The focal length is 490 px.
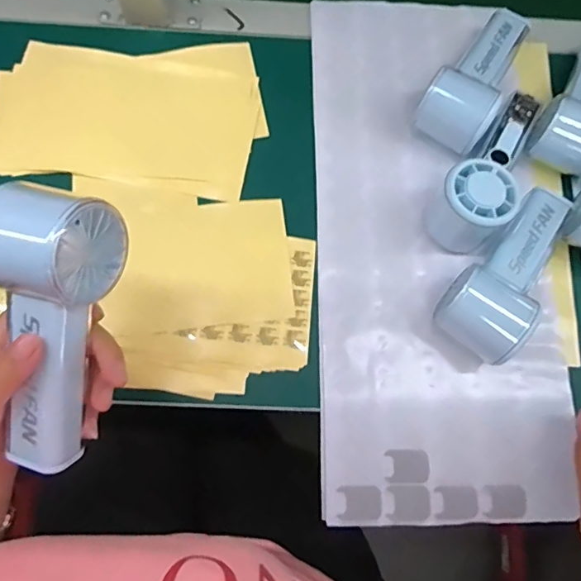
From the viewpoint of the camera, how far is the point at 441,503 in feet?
1.22

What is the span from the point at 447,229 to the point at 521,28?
0.22 m

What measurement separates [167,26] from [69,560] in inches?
17.60

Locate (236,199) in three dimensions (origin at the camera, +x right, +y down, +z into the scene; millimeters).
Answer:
(-47, -79, 418)

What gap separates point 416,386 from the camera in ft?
1.28

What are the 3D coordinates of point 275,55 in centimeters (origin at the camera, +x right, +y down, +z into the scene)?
(-1.4, -22.6, 45.8)

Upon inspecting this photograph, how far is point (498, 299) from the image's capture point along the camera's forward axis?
36.5cm

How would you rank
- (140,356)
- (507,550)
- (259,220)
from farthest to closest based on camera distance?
(507,550) > (259,220) > (140,356)

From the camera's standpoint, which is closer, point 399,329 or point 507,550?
point 399,329

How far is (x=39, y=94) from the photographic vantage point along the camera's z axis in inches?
17.11

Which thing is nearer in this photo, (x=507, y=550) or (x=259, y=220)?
(x=259, y=220)

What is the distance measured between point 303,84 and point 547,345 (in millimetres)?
313

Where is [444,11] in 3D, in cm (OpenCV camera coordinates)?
(15.6, -28.4, 48.2)

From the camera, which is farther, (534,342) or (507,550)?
(507,550)

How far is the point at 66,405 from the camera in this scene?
0.27 metres

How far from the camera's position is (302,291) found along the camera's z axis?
401mm

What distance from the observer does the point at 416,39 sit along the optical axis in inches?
18.49

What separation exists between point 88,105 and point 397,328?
339 millimetres

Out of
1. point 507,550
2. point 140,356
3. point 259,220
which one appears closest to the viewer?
point 140,356

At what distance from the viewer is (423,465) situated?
0.38 meters

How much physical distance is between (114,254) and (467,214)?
9.88 inches

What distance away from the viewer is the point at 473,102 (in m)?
0.40

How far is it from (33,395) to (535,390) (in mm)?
356
